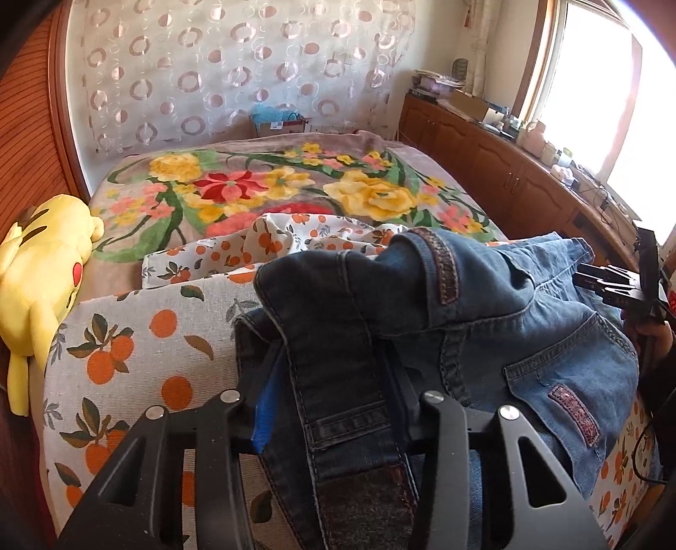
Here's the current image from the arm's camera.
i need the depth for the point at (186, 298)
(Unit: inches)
6in.
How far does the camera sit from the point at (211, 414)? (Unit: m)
0.07m.
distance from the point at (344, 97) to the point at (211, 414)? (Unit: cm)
188cm.
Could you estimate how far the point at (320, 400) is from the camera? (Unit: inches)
4in.
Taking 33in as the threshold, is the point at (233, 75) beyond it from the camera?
Yes.
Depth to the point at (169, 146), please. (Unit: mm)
1222mm.
